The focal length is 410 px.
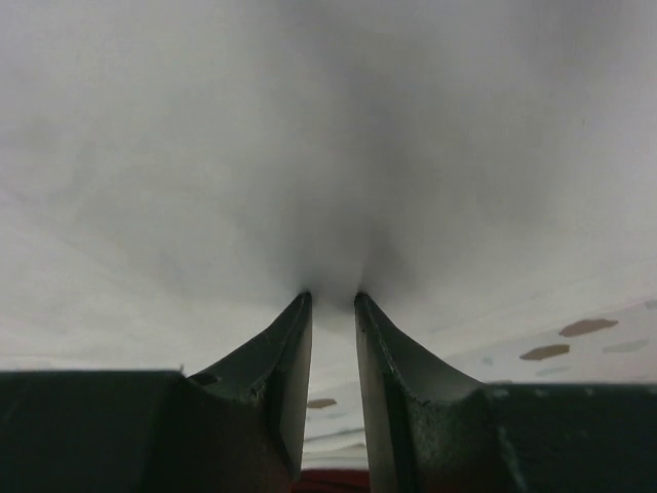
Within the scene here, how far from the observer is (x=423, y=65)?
0.085 meters

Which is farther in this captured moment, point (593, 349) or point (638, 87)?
point (593, 349)

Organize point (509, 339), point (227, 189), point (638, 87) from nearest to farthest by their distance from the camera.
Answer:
1. point (638, 87)
2. point (227, 189)
3. point (509, 339)

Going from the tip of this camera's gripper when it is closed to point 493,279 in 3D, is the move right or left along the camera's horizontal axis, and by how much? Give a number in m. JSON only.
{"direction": "right", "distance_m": 0.055}

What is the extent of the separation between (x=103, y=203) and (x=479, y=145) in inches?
4.16

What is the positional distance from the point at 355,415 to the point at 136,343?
0.129m

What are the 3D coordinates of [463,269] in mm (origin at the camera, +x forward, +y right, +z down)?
(135, 42, 6)

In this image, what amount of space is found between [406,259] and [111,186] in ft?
0.297

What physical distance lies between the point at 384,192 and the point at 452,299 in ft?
0.189

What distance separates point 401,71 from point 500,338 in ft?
0.406

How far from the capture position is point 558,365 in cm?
18.6

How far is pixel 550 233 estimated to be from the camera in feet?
0.399

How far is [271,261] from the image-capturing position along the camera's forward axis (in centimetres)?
13.4

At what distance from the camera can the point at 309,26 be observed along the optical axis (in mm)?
80

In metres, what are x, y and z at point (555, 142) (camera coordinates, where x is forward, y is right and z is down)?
(0.098, 0.054, -0.027)

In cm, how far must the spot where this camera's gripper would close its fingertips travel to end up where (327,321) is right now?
1.6

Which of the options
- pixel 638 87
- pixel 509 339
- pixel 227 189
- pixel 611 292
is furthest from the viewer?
pixel 509 339

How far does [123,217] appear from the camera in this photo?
0.396 feet

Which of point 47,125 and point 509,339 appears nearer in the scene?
point 47,125

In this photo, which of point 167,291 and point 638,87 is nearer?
point 638,87

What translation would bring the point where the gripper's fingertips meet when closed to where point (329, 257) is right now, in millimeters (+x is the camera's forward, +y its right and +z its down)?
(-17, -1, -16)

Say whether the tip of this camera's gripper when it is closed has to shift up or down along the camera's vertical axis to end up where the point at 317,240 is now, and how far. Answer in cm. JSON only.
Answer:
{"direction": "up", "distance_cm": 2.2}

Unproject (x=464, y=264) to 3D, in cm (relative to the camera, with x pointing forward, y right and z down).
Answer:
(13.3, 4.2, 0.4)

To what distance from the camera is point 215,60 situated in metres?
0.086

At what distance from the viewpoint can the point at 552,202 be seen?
112mm

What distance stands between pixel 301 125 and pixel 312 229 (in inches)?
1.38

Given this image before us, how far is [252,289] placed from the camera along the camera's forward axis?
0.480 feet
